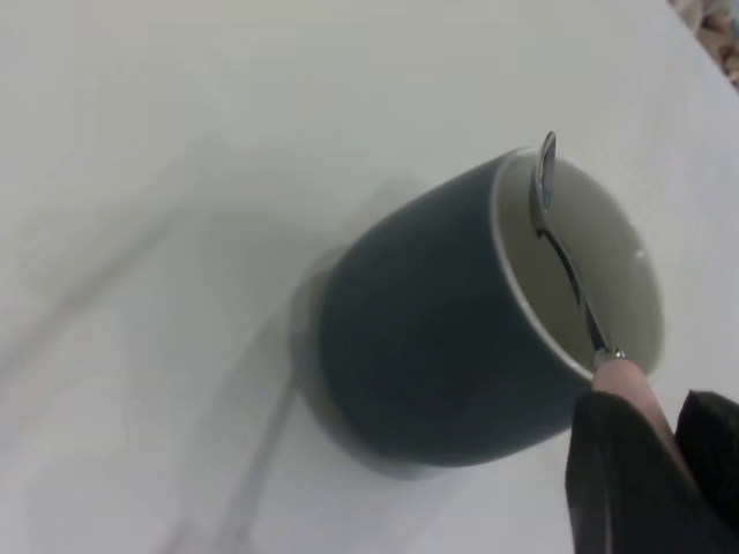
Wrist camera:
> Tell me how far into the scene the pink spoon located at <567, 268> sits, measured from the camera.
9.4 inches
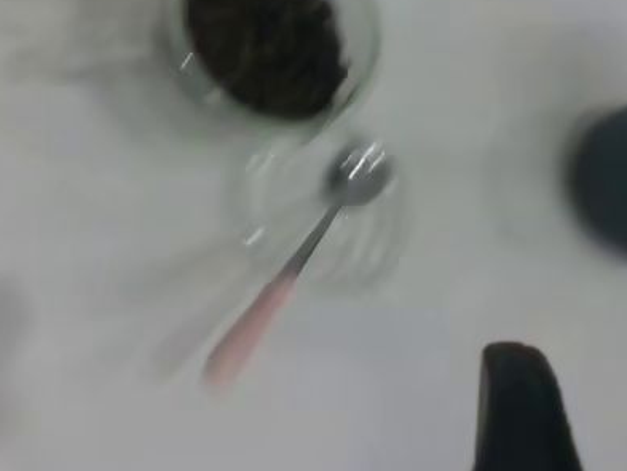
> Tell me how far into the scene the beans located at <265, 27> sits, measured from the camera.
14.6 inches
